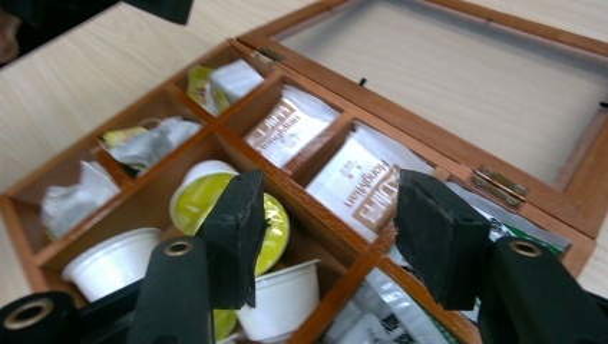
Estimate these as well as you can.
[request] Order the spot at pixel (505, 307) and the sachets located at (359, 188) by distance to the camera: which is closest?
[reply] the spot at pixel (505, 307)
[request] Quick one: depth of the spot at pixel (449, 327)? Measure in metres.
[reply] approximately 0.123 m
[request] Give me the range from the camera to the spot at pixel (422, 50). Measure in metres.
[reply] approximately 0.284 m
